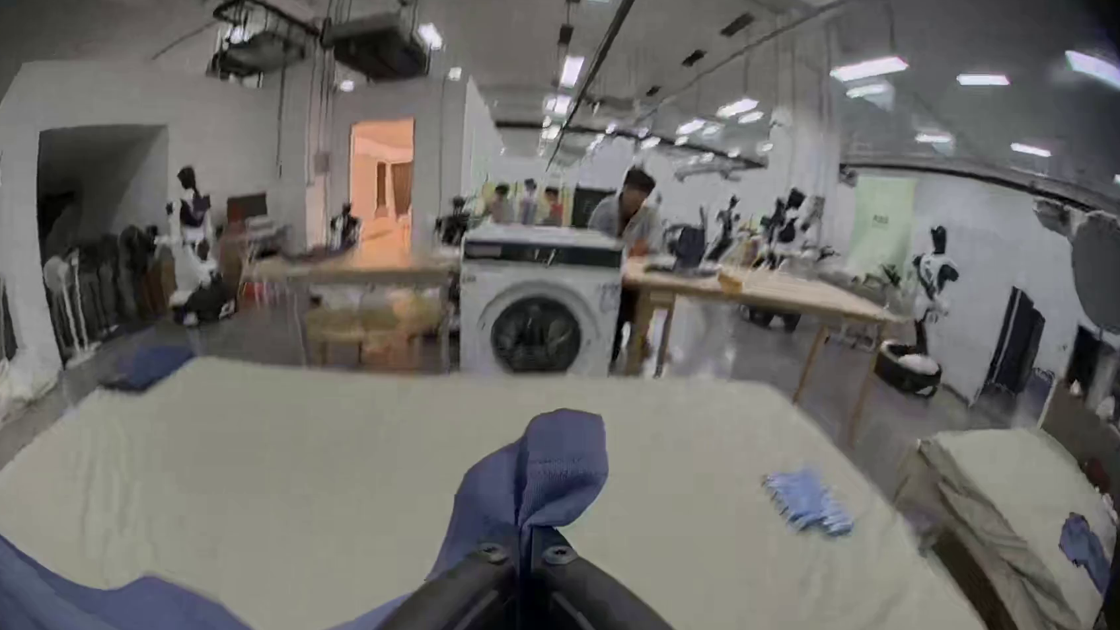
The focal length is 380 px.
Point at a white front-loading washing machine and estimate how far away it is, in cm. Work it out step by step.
Pixel: (539, 287)
Opposite edges: (460, 297), (619, 305)
Apparent span = sqrt((619 - 460)**2 + (305 - 297)**2) = 159 px
Physical span ~ 58.1 cm
Depth = focal length * physical span / apparent span = 380 * 58.1 / 159 = 138.9 cm
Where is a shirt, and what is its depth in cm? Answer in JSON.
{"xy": [645, 227], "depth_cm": 217.0}
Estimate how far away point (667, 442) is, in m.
0.681
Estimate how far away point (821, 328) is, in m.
2.014
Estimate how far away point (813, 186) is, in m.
4.455
